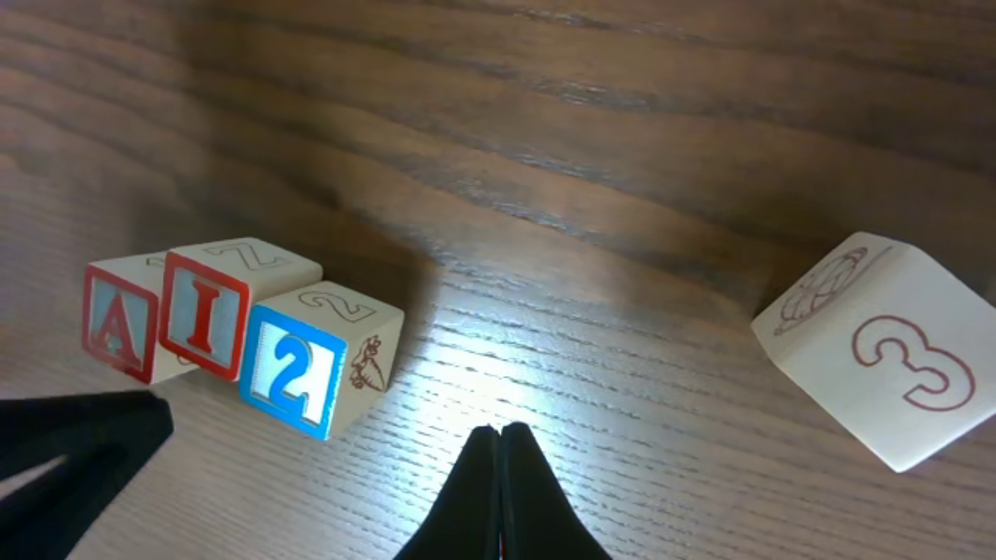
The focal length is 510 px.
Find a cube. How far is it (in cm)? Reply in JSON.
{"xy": [322, 329], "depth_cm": 12.3}
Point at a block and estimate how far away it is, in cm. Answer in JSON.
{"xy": [876, 332], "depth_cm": 8.7}
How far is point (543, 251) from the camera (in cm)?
13.3
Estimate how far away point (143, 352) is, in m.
0.14
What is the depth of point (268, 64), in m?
0.15
